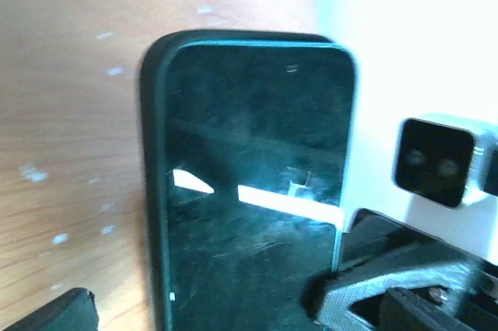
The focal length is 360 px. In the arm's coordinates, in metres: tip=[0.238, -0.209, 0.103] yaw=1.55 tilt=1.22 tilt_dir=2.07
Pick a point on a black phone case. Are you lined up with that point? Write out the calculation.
Black phone case: pixel (157, 58)
Spot straight below the gripper: (162, 300)
Error right in the image ≈ -0.019 m
Error up in the image ≈ 0.063 m
Image right, in the arm's axes = (cos(yaw), sin(yaw)) = (cos(1.55), sin(1.55)) = (0.021, 1.000)
Image up, in the arm's axes = (-sin(yaw), cos(yaw)) = (-1.000, 0.021)
Move = error right × image right + error up × image up = -0.019 × (0.021, 1.000) + 0.063 × (-1.000, 0.021) = (-0.063, -0.018) m
New position = tip + move = (0.238, -0.209) + (-0.063, -0.018) = (0.175, -0.227) m
Distance to move = √((-0.063)² + (-0.018)²) = 0.066 m
Lined up (within 0.02 m)? 0.066 ≥ 0.02, so no
